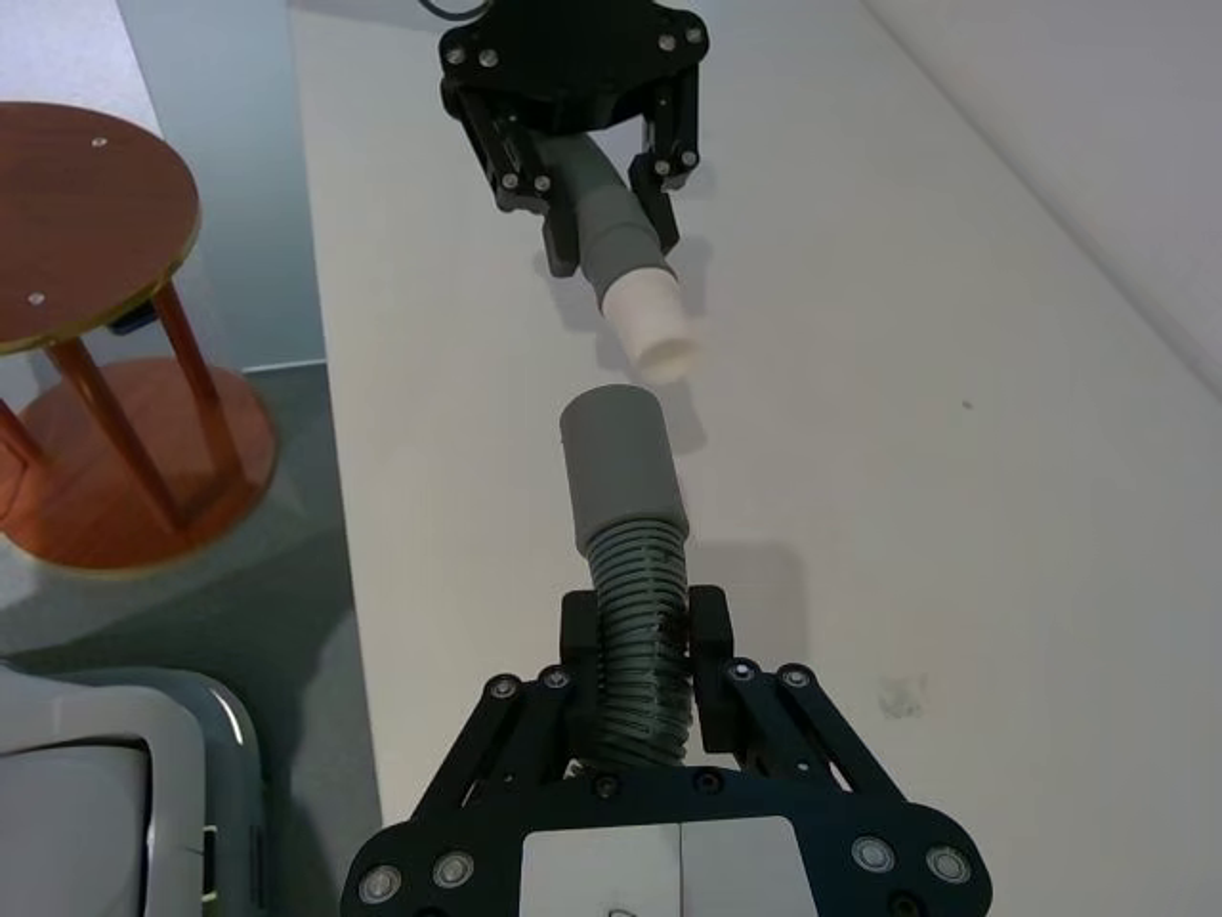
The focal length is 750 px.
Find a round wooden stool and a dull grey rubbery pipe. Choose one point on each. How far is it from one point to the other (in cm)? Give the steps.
Round wooden stool: pixel (138, 459), depth ≈ 97.0 cm
Dull grey rubbery pipe: pixel (625, 268), depth ≈ 22.0 cm
Offset in the image plane ≈ 62.6 cm
Depth offset = 97.0 - 22.0 = 75.0 cm
Distance = sqrt(offset in the image plane^2 + depth offset^2) = sqrt(62.6^2 + 75.0^2) = 97.7 cm
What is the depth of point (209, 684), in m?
0.910
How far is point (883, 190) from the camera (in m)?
0.483
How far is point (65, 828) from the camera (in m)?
0.593
